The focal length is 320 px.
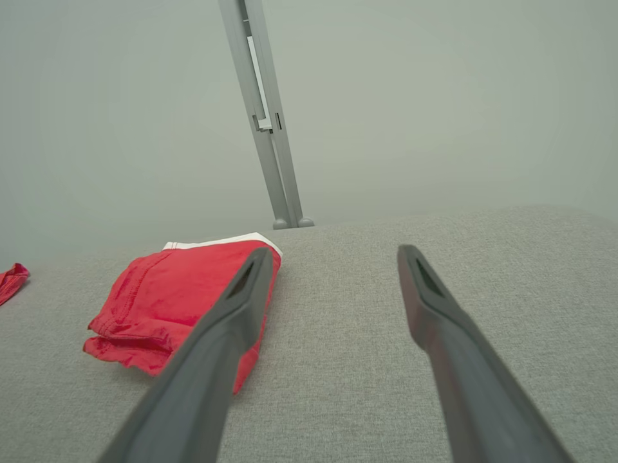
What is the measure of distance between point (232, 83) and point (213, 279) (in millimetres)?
518

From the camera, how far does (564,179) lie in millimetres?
688

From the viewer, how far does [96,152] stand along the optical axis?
31.47 inches

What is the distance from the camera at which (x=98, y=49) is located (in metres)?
0.678

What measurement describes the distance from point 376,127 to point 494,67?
0.827ft

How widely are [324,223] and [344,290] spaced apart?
0.473m

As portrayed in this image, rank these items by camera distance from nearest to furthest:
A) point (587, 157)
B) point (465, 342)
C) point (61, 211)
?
1. point (465, 342)
2. point (587, 157)
3. point (61, 211)

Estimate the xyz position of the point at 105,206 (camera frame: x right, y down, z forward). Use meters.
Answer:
(-0.545, -0.068, 0.874)

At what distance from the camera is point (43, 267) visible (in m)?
0.547

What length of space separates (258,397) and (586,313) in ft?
0.972

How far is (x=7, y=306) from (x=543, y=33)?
3.249 ft

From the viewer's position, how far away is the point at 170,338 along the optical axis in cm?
26.0

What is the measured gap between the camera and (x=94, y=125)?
0.764 meters

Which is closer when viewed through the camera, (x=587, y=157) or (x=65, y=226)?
(x=587, y=157)

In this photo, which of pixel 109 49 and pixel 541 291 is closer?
pixel 541 291

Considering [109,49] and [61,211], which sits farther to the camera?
[61,211]

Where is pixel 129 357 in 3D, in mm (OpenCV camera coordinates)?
(-149, 105, 269)

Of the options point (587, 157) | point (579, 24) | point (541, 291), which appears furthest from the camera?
point (587, 157)

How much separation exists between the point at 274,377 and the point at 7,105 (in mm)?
949

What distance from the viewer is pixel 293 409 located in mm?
245

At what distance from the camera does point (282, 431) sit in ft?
0.767

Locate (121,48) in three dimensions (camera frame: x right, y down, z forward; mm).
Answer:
(-394, -386, 673)

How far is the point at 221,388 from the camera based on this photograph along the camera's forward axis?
0.070 m
